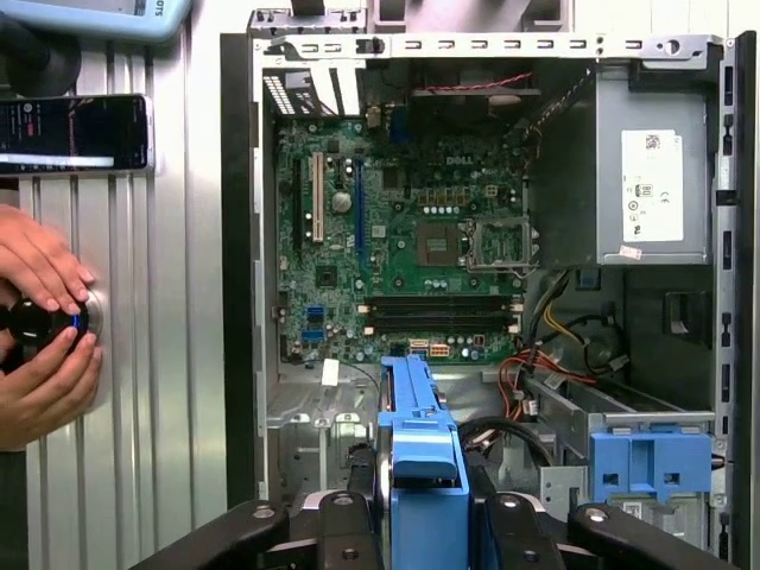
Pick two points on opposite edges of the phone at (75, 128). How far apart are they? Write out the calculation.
True span ≈ 7.4 cm
Edge pixels: (74, 97), (78, 170)
Span in pixels = sqrt((78 - 74)^2 + (170 - 97)^2) = 73 px
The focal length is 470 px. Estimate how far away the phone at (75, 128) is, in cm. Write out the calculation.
Distance = focal length * true span / span in pixels = 470 * 7.4 / 73 = 47.6 cm
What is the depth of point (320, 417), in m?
0.337
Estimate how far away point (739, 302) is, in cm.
31.7
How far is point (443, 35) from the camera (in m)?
0.310
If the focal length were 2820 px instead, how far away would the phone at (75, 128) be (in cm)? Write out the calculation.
Distance = focal length * true span / span in pixels = 2820 * 7.4 / 73 = 285.9 cm
